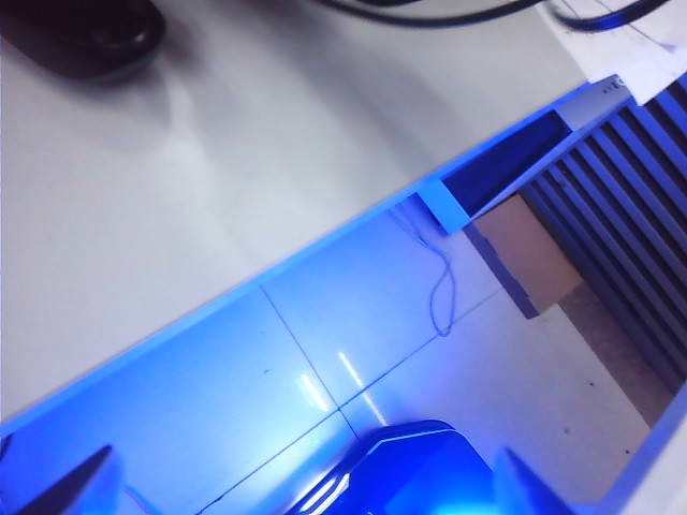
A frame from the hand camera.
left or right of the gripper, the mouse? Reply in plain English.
With the gripper as reference, the mouse sits to the left.
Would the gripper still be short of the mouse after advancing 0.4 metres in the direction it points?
no
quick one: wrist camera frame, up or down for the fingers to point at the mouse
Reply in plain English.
In the gripper's camera frame, the direction toward the mouse is up.
